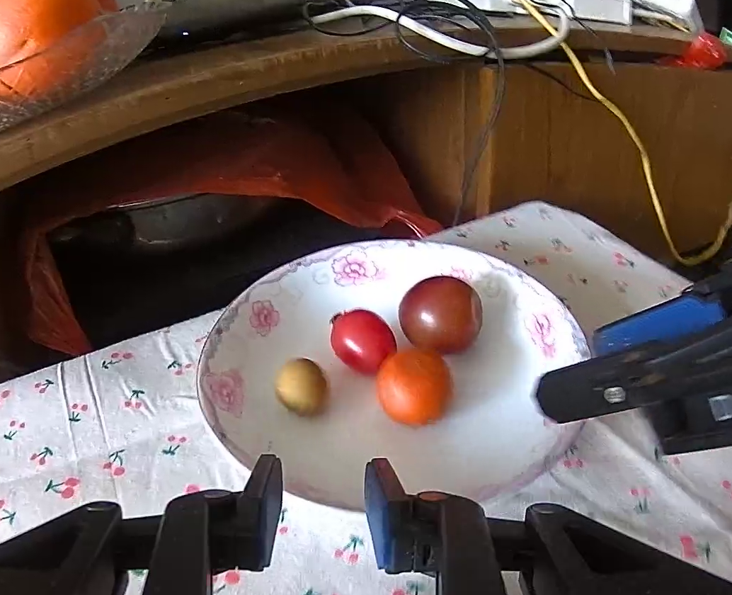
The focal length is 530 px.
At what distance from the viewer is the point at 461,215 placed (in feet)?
1.602

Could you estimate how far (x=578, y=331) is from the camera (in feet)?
0.806

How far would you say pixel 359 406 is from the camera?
0.251 metres

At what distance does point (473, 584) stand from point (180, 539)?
48 mm

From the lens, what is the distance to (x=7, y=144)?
229 mm

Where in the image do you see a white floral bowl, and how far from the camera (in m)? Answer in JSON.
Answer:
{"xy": [559, 337], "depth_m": 0.252}

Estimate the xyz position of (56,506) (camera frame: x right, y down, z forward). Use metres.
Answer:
(-0.143, 0.095, 0.201)

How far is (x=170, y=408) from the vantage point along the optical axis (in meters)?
0.253

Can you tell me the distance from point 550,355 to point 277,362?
0.459ft

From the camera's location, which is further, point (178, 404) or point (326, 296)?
point (326, 296)

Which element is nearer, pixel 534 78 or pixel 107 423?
pixel 107 423

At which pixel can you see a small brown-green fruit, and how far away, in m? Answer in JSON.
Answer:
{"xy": [301, 384], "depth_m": 0.243}

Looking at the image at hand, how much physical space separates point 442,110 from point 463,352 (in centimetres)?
27.2

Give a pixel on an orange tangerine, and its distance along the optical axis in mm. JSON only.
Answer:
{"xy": [413, 387], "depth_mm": 230}

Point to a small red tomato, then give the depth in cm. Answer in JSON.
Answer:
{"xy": [363, 340], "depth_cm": 25.8}

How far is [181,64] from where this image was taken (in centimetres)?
30.9

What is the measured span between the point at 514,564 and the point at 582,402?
0.284 ft

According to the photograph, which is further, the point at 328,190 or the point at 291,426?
the point at 328,190

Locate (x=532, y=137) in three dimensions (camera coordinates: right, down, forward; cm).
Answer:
(14.3, -13.8, 42.3)

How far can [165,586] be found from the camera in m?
0.063

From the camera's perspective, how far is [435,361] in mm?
236

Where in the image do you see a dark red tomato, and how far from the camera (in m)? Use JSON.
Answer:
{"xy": [439, 314], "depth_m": 0.258}
